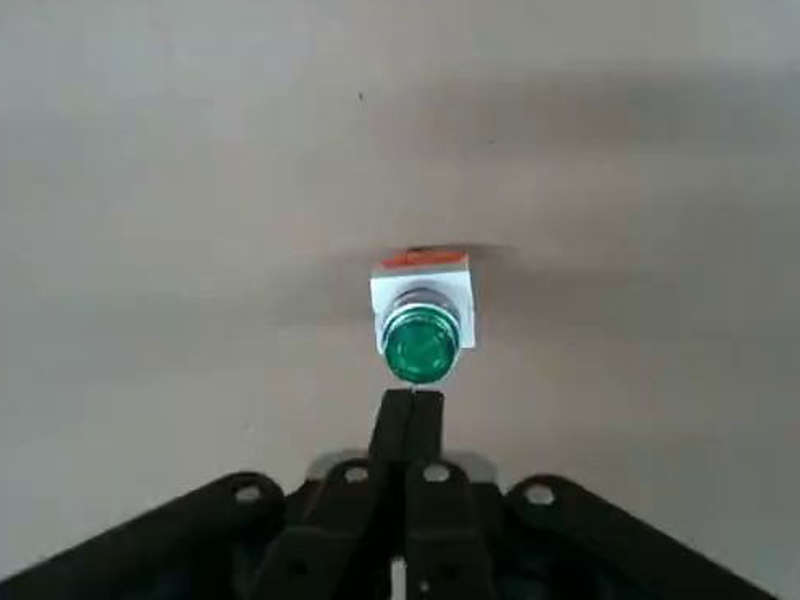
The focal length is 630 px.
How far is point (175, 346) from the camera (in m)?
0.282
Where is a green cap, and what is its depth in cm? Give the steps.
Location: (422, 333)
Opposite edges: (385, 344), (458, 344)
Apparent size = 458 - 385 = 73 px
Physical size ≈ 2.4 cm
Distance = focal length * physical size / apparent size = 630 * 2.4 / 73 = 20.7 cm
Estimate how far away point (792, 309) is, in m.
0.282
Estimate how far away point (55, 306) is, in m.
0.277
